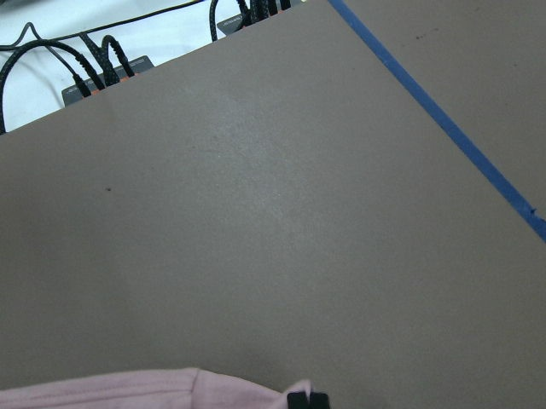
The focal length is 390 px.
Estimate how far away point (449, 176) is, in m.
0.250
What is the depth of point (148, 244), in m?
0.235
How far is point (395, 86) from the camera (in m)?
0.282
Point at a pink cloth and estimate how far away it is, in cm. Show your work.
Location: (128, 391)
Endpoints: (8, 388), (313, 388)
Size in the image = 313 - 8 = 305 px
Physical size: about 15.7 cm
Distance from the camera = focal length * physical size / size in the image = 390 * 15.7 / 305 = 20.1 cm
